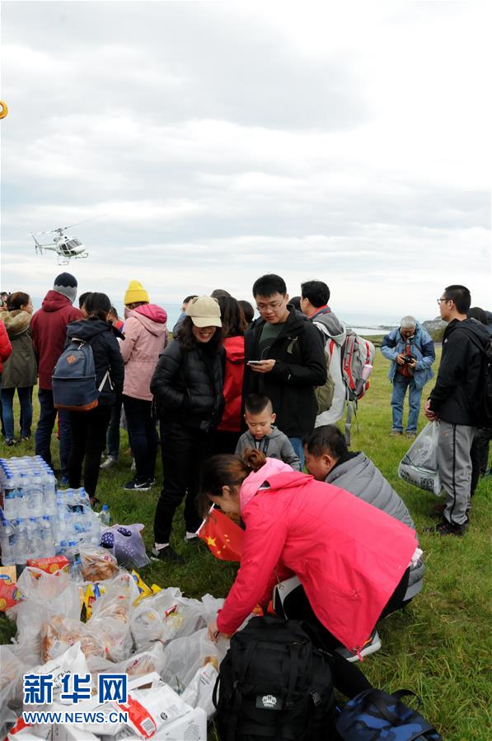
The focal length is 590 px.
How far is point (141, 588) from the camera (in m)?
3.609
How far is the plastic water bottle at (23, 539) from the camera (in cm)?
392.0
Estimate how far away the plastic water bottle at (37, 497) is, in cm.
411.7
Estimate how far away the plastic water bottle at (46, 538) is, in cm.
396.7
